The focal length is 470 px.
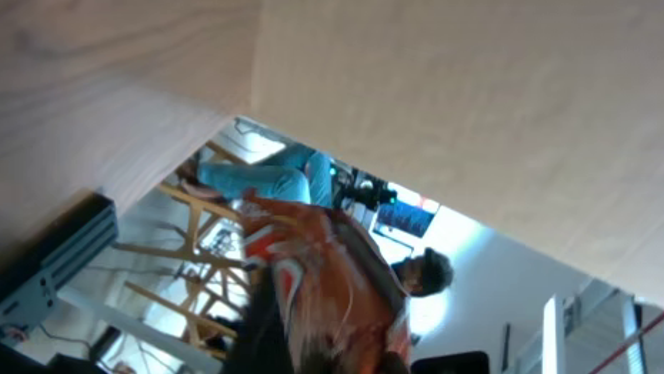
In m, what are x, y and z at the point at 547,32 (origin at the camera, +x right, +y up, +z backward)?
(0.270, 0.193, -0.580)

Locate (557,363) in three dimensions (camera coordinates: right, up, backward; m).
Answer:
(1.836, -1.436, -3.627)

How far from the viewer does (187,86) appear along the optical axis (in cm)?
62.6

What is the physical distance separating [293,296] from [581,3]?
0.589 metres

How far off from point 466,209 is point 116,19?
0.576 metres

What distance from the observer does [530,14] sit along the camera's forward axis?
57.8 cm

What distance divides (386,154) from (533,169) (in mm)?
233

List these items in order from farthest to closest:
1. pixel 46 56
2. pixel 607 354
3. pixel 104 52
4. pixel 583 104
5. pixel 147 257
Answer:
pixel 607 354 → pixel 147 257 → pixel 583 104 → pixel 104 52 → pixel 46 56

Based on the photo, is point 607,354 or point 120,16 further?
point 607,354

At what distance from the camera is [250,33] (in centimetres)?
73.7

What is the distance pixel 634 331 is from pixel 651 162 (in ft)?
11.037

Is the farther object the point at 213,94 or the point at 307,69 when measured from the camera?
the point at 307,69

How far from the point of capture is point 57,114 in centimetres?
43.0

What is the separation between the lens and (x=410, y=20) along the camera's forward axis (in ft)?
2.110

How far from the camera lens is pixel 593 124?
0.618 metres

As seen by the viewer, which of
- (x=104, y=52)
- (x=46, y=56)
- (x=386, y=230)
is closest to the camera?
(x=46, y=56)

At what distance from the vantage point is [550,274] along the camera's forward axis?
3.820 meters

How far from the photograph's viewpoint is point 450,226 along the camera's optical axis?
3.971m

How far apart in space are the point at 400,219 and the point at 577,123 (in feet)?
8.610

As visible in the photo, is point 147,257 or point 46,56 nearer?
point 46,56

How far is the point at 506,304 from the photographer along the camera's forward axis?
4.168 m

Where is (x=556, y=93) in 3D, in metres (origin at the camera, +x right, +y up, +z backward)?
(0.300, 0.125, -0.616)

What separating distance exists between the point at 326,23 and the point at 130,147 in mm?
331
